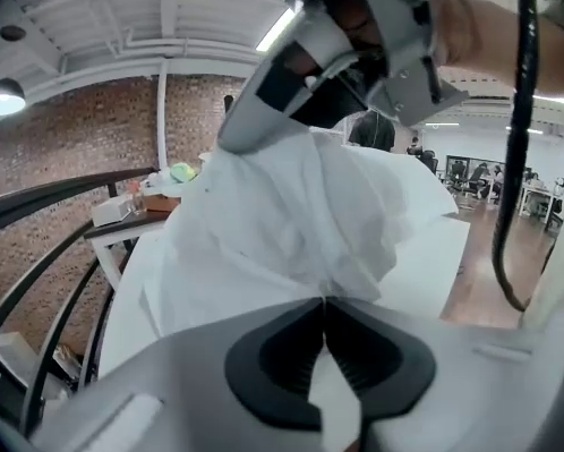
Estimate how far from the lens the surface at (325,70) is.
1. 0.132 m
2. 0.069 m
2.
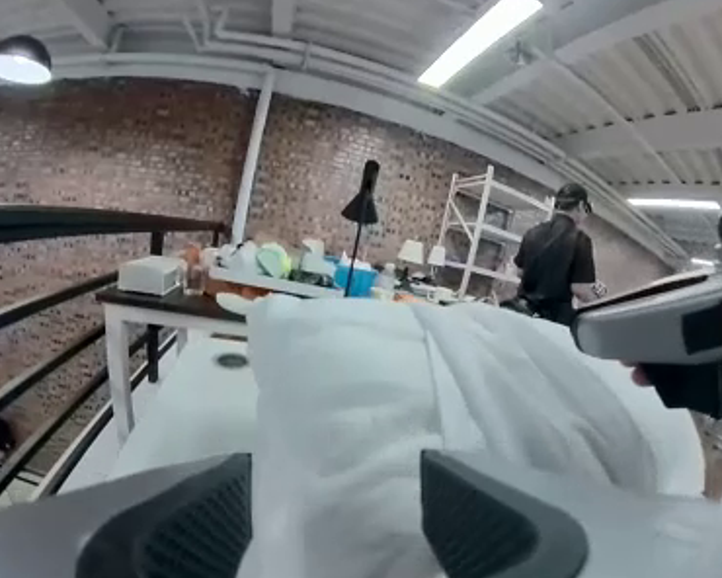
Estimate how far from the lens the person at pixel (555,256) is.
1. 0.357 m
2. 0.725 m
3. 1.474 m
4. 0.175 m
3.
